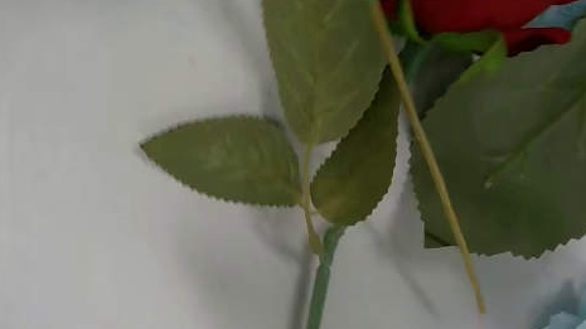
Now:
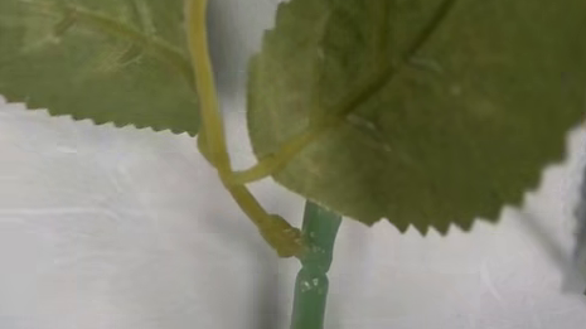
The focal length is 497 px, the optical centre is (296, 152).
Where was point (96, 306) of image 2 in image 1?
[148, 269]
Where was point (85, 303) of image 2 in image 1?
[142, 266]
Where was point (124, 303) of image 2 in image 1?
[164, 266]
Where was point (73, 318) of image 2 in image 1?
[134, 276]
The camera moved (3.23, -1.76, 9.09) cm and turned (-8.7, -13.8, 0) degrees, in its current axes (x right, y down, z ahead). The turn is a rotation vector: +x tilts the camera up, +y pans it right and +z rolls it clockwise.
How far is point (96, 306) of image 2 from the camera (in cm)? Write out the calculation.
Same point in image 1: (148, 269)
Lens distortion: small
With the camera's turn undone = (148, 269) rotated by (8.7, 13.8, 0) degrees = (274, 188)
Shift in x = 274 - 96 = 178 px
Pixels from centre = 274 - 296 = -22 px
Depth = (focal length × move right - pixels from centre × move ahead) / shift = (497 × 3.23 - (-22) × 9.09) / 178 = (1605.31 - (-199.98)) / 178 = 1805.29 / 178 = 10.1 cm
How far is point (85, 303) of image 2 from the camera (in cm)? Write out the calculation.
Same point in image 1: (142, 266)
Lens distortion: small
With the camera's turn undone = (142, 266) rotated by (8.7, 13.8, 0) degrees = (268, 185)
Shift in x = 268 - 85 = 183 px
Pixels from centre = 268 - 296 = -28 px
Depth = (focal length × move right - pixels from centre × move ahead) / shift = (497 × 3.23 - (-28) × 9.09) / 183 = (1605.31 - (-254.52)) / 183 = 1859.83 / 183 = 10.2 cm
